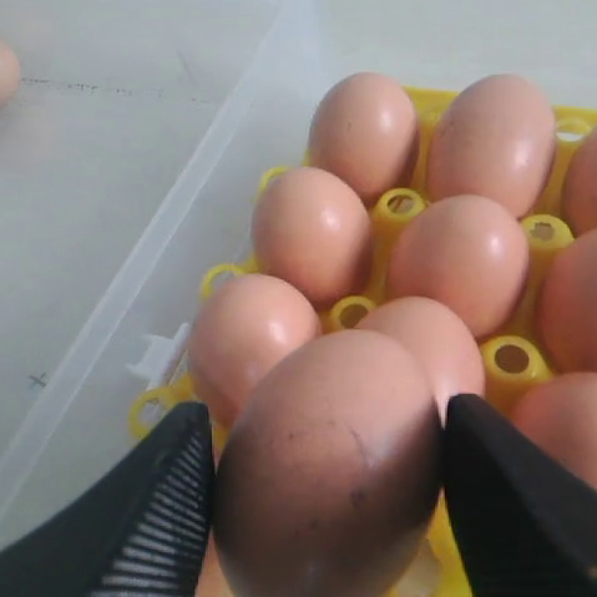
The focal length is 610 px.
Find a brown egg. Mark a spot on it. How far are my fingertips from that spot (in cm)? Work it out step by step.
Where the fingertips would meet: pixel (326, 446), depth ≈ 12.0 cm
Brown egg: pixel (327, 484), depth ≈ 10.0 cm
Forward = object depth − fingertip depth = 10.0 − 12.0 = -2.0 cm
Right of the fingertips ≈ 0.0 cm
Down from the fingertips ≈ 0.0 cm
Straight-line distance = √(forward² + right² + down²) = √((-2.0)² + 0.0² + 0.0²) = 2.0 cm
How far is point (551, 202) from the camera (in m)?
0.194
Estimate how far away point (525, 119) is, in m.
0.183
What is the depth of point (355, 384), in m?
0.108
